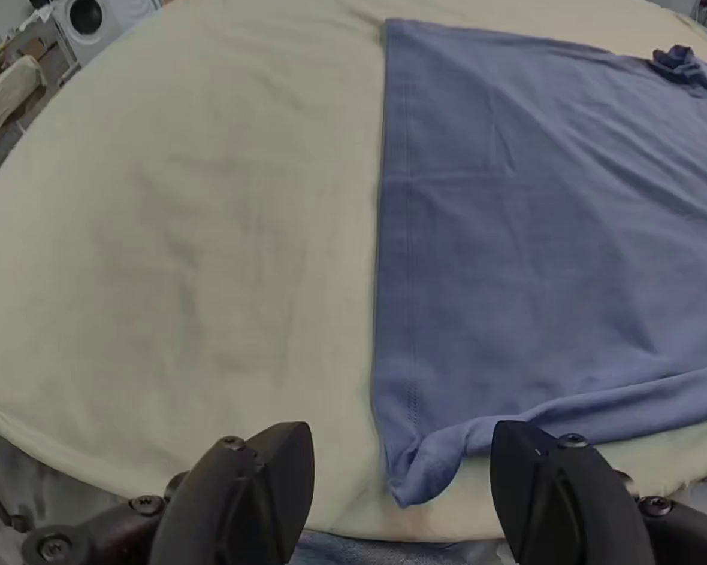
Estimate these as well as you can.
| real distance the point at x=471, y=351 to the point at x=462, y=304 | 29 mm |
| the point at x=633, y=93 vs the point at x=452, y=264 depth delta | 68 mm |
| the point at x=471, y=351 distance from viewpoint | 179 mm |
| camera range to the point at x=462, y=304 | 192 mm |
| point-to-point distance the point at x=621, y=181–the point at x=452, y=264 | 172 mm |
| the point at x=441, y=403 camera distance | 170 mm |
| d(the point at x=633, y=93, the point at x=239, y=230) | 456 mm |
